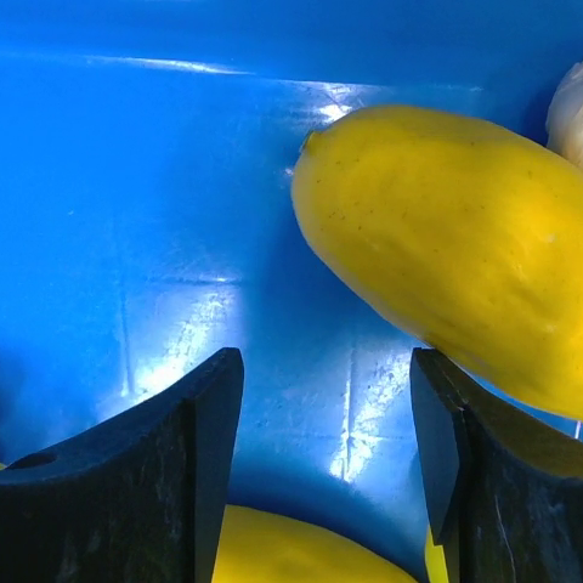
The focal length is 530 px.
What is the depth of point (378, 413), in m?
0.180
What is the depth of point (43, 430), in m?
0.178
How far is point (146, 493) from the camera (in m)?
0.077
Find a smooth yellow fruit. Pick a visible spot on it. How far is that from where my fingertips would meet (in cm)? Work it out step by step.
Where the fingertips would meet: pixel (328, 360), depth ~ 14.9 cm
Smooth yellow fruit: pixel (475, 237), depth ~ 10.9 cm
Ahead = object depth - fingertip depth = 10.9 - 14.9 = -4.0 cm
Right of the fingertips ~ 3.2 cm
Down from the fingertips ~ -3.0 cm
Total distance = sqrt(ahead**2 + right**2 + down**2) = sqrt((-4.0)**2 + 3.2**2 + (-3.0)**2) = 5.9 cm
